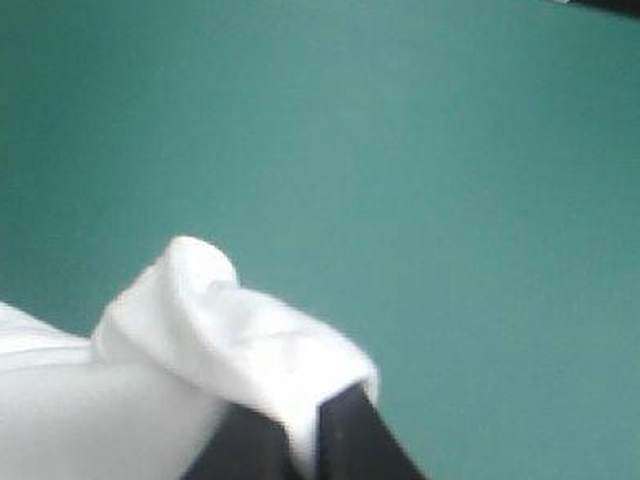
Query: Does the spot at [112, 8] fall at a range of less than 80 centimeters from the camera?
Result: yes
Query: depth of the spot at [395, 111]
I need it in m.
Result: It's roughly 0.405 meters from the lens.
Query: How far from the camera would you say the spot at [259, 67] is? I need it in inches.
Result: The depth is 15.9 inches.
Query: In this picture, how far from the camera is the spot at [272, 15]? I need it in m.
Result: Its depth is about 0.415 meters.
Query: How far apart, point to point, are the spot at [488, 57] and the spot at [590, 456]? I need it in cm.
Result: roughly 20.1 centimeters
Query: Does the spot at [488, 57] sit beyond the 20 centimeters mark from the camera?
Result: yes
